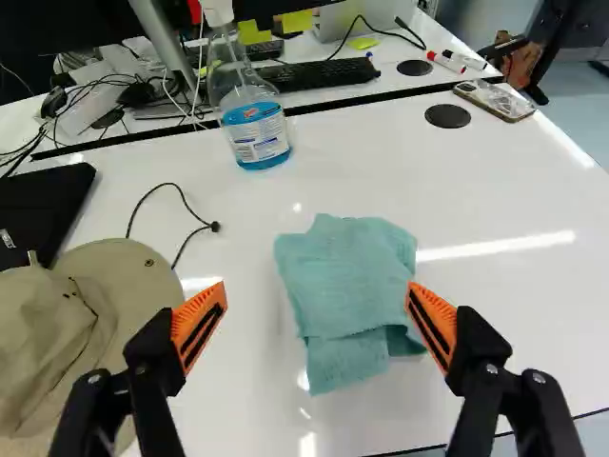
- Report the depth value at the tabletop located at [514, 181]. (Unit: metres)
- 0.370 m
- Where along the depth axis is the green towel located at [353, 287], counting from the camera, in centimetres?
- 22.7 cm
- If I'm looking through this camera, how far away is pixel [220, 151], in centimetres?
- 47.5 cm
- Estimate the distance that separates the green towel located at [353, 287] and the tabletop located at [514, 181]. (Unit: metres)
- 0.354 m
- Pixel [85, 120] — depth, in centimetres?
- 53.6 cm
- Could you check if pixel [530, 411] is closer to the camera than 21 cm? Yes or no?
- yes
